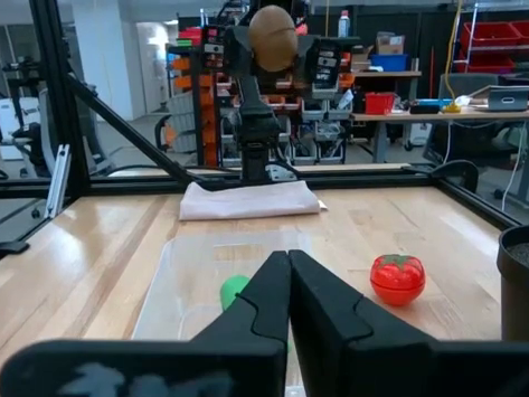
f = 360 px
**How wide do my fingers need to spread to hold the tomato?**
Roughly 2.1 inches.

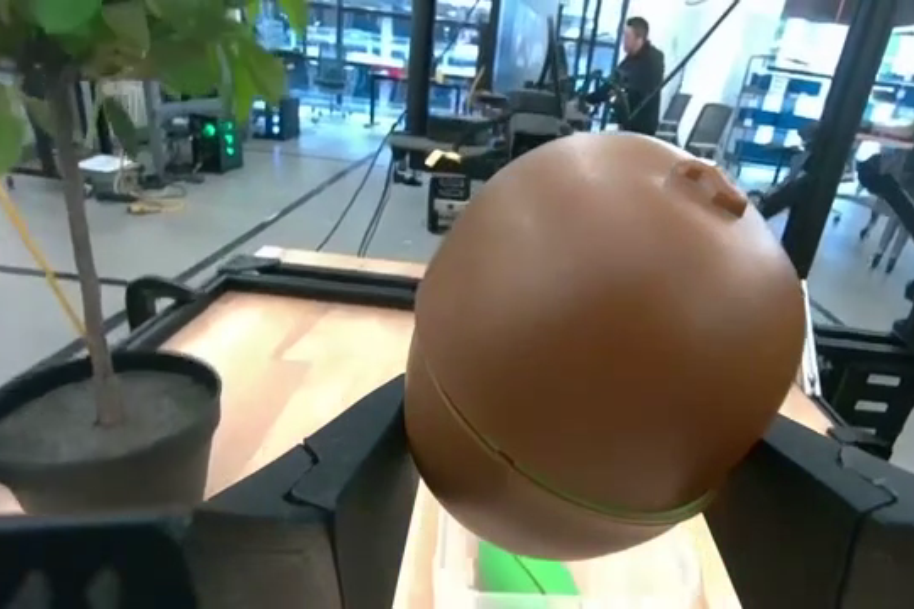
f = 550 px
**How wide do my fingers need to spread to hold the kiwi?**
Roughly 2.0 inches.

